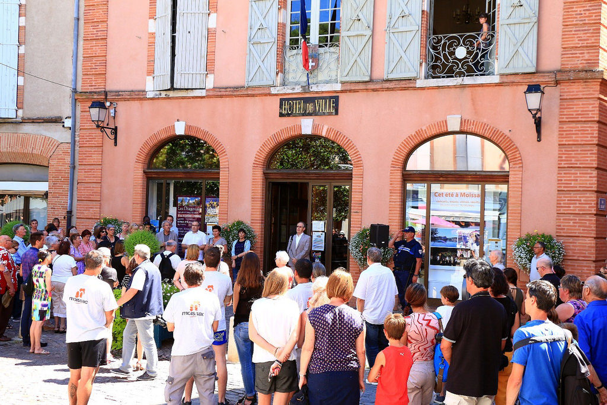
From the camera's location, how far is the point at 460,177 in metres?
12.5

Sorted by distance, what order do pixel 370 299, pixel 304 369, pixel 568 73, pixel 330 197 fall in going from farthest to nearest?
pixel 330 197 > pixel 568 73 > pixel 370 299 > pixel 304 369

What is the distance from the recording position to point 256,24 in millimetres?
14094

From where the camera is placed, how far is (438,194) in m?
12.8

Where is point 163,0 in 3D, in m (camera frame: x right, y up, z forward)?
(-3.39, 4.89, 14.97)

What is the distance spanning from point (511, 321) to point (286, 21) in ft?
33.5

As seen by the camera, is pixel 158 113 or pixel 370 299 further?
pixel 158 113

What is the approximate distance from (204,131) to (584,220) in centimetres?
841

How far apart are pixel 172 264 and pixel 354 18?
6791 mm

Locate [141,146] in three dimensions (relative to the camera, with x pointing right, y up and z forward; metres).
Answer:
(-3.98, 1.38, 15.14)

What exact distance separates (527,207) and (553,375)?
316 inches

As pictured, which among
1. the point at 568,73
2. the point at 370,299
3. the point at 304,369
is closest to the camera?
the point at 304,369

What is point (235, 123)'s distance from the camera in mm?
14273

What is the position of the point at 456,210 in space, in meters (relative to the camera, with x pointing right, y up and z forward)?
(3.12, -0.17, 12.62)

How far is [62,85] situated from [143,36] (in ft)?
9.10

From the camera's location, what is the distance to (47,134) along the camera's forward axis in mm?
16297

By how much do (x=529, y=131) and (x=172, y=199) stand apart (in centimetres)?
846

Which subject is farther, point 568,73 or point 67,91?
point 67,91

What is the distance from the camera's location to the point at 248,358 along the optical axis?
625 centimetres

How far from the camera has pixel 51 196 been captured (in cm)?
1605

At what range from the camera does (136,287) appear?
7219 mm

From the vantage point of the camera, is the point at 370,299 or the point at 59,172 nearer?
the point at 370,299

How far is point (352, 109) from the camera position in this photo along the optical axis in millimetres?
13211
